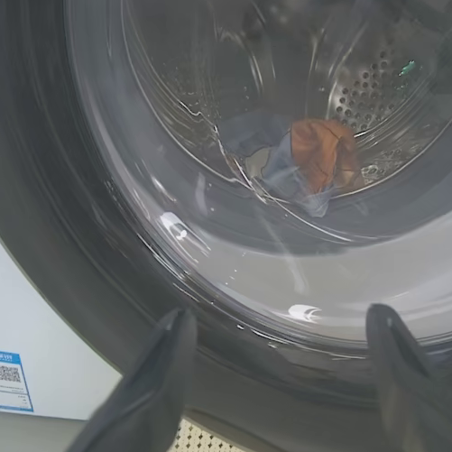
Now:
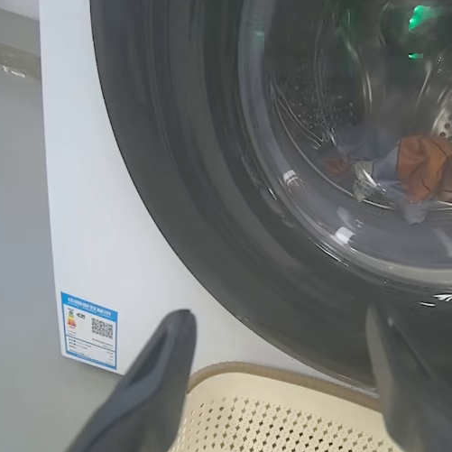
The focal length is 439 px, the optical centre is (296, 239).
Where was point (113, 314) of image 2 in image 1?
[14, 357]
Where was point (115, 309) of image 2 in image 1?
[15, 352]
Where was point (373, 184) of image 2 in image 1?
[273, 172]
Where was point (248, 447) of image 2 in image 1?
out of view
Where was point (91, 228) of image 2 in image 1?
out of view
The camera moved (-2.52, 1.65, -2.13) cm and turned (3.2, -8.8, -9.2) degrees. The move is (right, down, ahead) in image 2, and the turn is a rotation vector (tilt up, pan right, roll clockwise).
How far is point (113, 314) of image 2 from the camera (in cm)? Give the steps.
In image 1: (14, 357)
Lens distortion: too large to triangulate
Depth: about 46.8 cm
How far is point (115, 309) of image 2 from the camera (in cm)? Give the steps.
In image 1: (15, 352)
Lens distortion: too large to triangulate
Depth: about 46.2 cm
